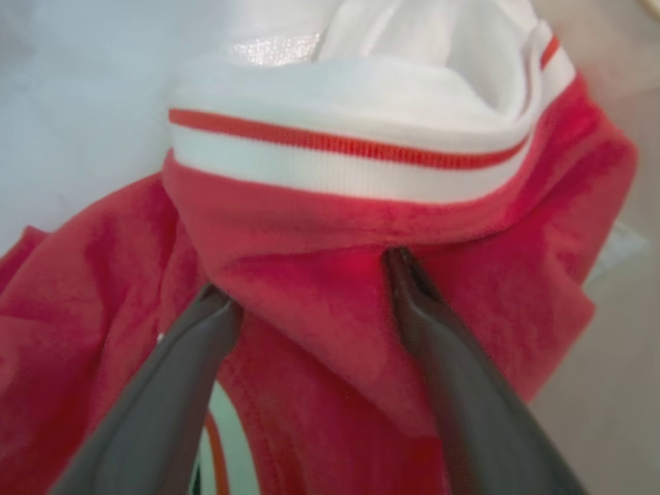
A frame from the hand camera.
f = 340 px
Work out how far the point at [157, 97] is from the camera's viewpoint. 10.7 cm
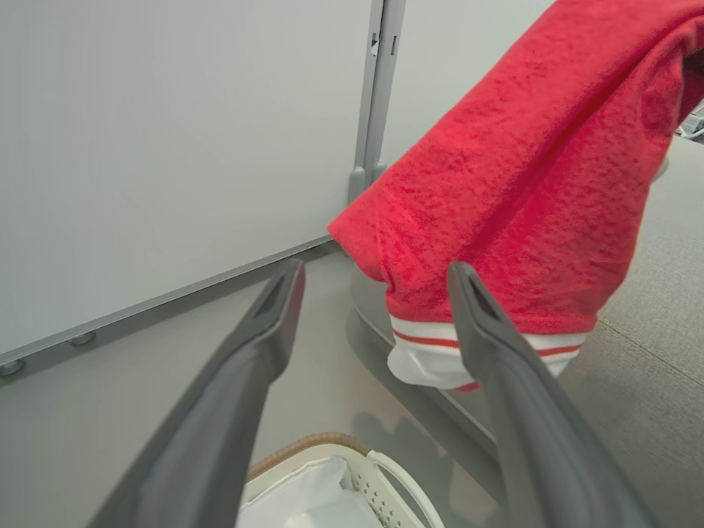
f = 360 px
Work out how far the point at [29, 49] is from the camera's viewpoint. 36.1 cm
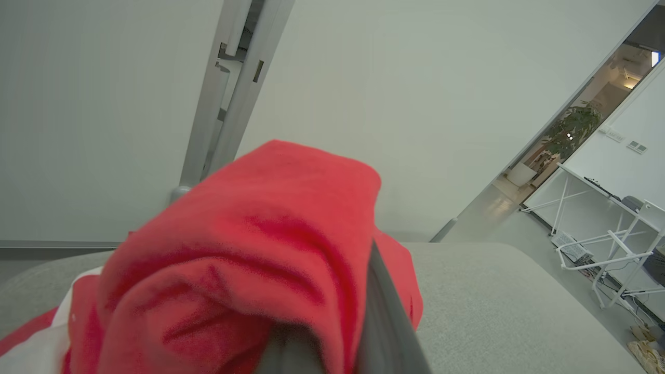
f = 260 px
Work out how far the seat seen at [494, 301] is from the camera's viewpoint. 42.6 cm
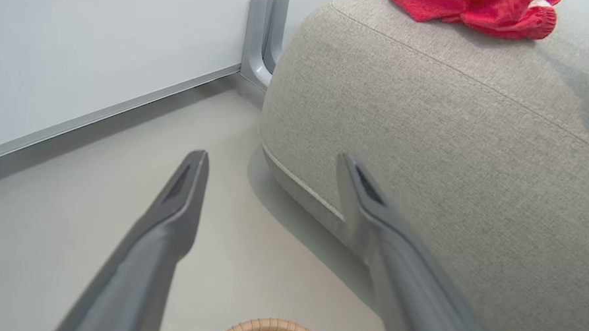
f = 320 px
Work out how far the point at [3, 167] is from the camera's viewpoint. 44.3 cm
